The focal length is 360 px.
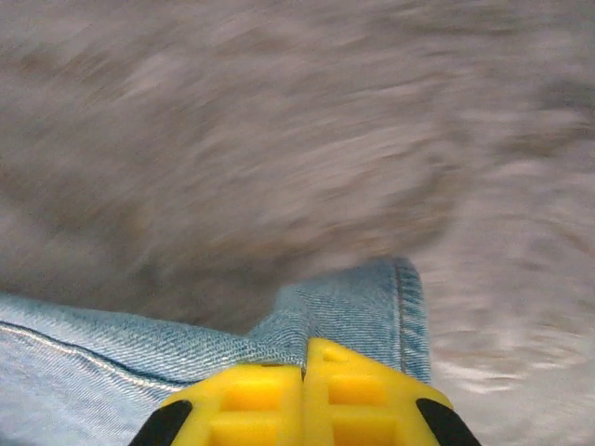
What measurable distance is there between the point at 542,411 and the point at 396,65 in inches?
11.37

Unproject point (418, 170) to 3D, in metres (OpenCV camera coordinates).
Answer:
(0.095, -0.042, 0.285)

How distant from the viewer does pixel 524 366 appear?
0.271 m

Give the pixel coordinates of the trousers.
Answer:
(371, 296)

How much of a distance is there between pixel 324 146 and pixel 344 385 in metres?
0.234

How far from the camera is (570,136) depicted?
292mm

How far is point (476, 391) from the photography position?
0.268 m

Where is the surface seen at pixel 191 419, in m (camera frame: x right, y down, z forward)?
(-0.017, 0.032, 0.059)

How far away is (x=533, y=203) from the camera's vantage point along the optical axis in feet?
0.934

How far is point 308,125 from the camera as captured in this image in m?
0.287

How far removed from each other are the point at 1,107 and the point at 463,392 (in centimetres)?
41.7

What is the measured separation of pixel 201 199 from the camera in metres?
0.279

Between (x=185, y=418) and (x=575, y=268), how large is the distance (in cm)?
32.2

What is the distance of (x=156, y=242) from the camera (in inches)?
10.80

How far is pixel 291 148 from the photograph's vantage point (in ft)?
0.935

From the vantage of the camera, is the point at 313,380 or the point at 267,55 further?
the point at 267,55
